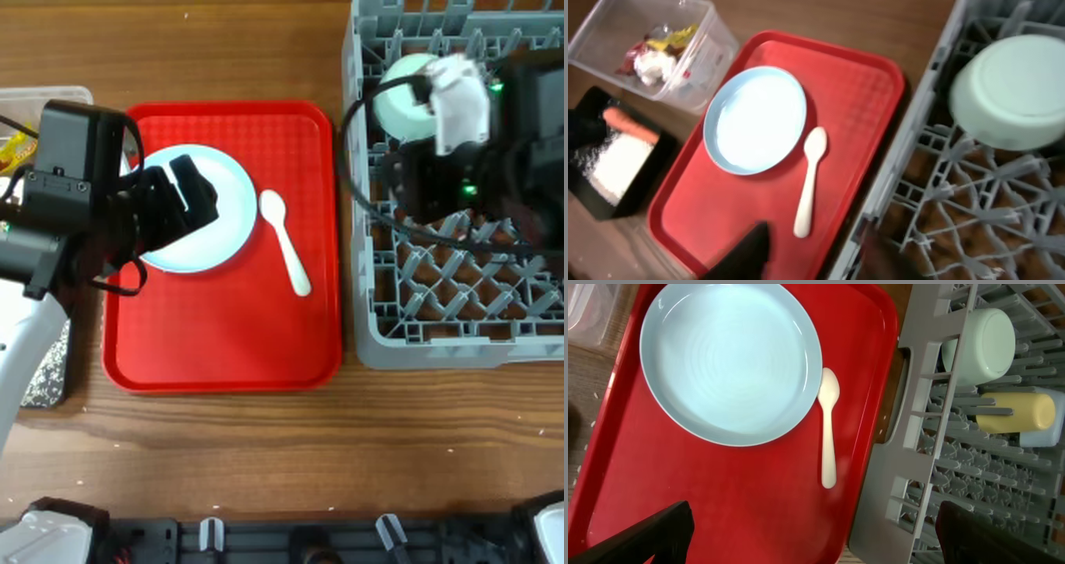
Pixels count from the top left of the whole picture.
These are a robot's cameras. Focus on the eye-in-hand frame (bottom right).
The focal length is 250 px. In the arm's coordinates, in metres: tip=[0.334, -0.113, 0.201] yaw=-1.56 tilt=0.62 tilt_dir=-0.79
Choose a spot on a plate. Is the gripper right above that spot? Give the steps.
Plate: pixel (730, 362)
Where the gripper would land: (730, 447)
Error right in the picture ~ 0.001 m
Error up in the picture ~ 0.095 m
Picture right, in the arm's axes = (cos(yaw), sin(yaw)) = (cos(-1.56), sin(-1.56)) = (0.011, -1.000)
Picture up, in the arm's axes = (-sin(yaw), cos(yaw)) = (1.000, 0.011)
Move = error right * picture right + error up * picture up = 0.001 * (0.011, -1.000) + 0.095 * (1.000, 0.011) = (0.095, 0.000) m
New position = tip + move = (0.334, -0.113) + (0.095, 0.000) = (0.429, -0.113) m
Distance to move = sqrt(0.095**2 + 0.000**2) = 0.095 m
Lined up (within 0.02 m)? 0.095 >= 0.02, so no
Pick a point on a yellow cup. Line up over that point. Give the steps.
Yellow cup: pixel (1018, 411)
Where the gripper would land: (730, 447)
Error right in the picture ~ 0.407 m
Error up in the picture ~ 0.045 m
Picture right, in the arm's axes = (cos(yaw), sin(yaw)) = (cos(-1.56), sin(-1.56)) = (0.011, -1.000)
Picture up, in the arm's axes = (-sin(yaw), cos(yaw)) = (1.000, 0.011)
Move = error right * picture right + error up * picture up = 0.407 * (0.011, -1.000) + 0.045 * (1.000, 0.011) = (0.049, -0.407) m
New position = tip + move = (0.334, -0.113) + (0.049, -0.407) = (0.383, -0.520) m
Distance to move = sqrt(0.049**2 + (-0.407)**2) = 0.410 m
Lined up to begin with (within 0.02 m)? 0.410 >= 0.02, so no
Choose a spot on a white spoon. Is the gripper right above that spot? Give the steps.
White spoon: pixel (829, 428)
Where the gripper would land: (730, 447)
Error right in the picture ~ 0.125 m
Error up in the picture ~ 0.021 m
Picture right, in the arm's axes = (cos(yaw), sin(yaw)) = (cos(-1.56), sin(-1.56)) = (0.011, -1.000)
Picture up, in the arm's axes = (-sin(yaw), cos(yaw)) = (1.000, 0.011)
Move = error right * picture right + error up * picture up = 0.125 * (0.011, -1.000) + 0.021 * (1.000, 0.011) = (0.022, -0.125) m
New position = tip + move = (0.334, -0.113) + (0.022, -0.125) = (0.356, -0.238) m
Distance to move = sqrt(0.022**2 + (-0.125)**2) = 0.127 m
Lined up (within 0.02 m)? 0.127 >= 0.02, so no
